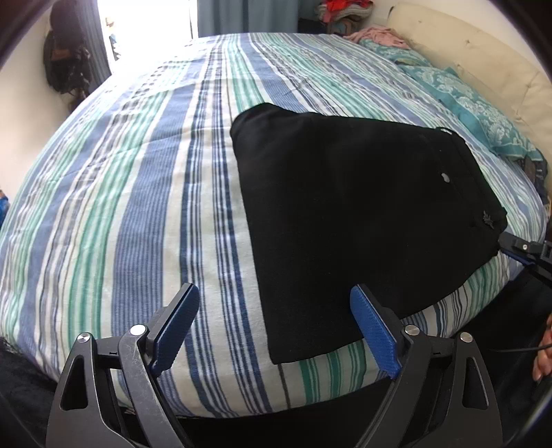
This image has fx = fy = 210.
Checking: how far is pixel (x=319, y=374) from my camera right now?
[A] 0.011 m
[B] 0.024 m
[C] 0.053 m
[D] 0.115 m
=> D
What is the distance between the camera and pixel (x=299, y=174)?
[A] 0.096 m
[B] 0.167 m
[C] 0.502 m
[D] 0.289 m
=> B
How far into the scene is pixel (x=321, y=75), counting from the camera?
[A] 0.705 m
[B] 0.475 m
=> B
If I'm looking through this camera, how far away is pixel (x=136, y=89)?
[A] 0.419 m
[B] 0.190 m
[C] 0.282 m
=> A
